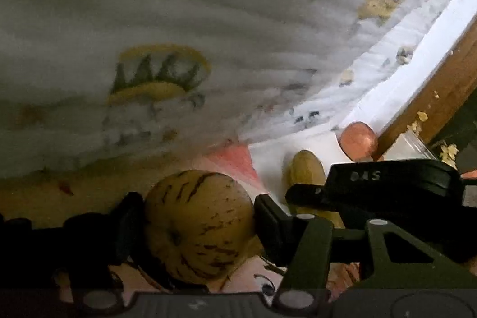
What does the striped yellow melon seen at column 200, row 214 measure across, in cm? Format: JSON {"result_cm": 4.3}
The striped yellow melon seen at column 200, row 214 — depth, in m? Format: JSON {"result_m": 0.121}
